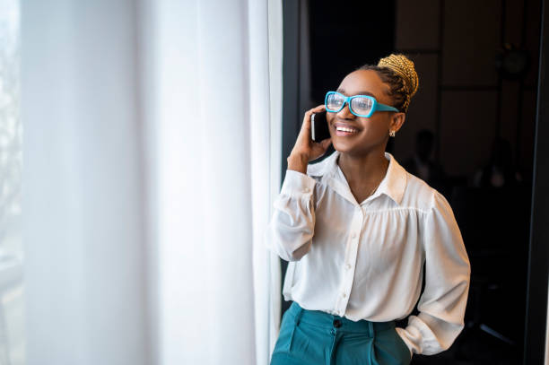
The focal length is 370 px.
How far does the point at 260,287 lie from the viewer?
143 centimetres

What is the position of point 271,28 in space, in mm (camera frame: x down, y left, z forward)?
(-587, 12, 1426)

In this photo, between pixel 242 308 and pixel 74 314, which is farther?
pixel 242 308

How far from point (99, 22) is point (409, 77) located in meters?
0.91

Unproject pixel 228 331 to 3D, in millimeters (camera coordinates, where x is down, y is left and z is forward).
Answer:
(518, 161, 1305)

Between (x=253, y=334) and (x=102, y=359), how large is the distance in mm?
490

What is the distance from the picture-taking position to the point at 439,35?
4.60 feet

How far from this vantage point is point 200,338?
4.31 ft

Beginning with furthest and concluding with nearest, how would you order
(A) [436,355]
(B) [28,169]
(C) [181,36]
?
1. (A) [436,355]
2. (C) [181,36]
3. (B) [28,169]

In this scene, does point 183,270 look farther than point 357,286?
Yes

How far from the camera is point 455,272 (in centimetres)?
107

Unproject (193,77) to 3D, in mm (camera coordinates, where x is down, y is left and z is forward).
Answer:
(-350, 271, 1249)

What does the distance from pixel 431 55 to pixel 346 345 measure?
3.53ft

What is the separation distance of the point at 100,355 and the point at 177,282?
0.30 meters

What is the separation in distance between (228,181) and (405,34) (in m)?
0.85

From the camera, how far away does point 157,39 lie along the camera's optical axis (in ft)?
4.00

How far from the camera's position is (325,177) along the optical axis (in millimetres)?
1120

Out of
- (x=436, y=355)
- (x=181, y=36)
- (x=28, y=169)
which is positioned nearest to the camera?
(x=28, y=169)

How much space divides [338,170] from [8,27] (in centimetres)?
95

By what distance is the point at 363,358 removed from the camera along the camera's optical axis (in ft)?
3.34

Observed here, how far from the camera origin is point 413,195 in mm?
1049

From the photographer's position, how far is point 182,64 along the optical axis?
1240mm

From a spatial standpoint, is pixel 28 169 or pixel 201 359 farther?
pixel 201 359
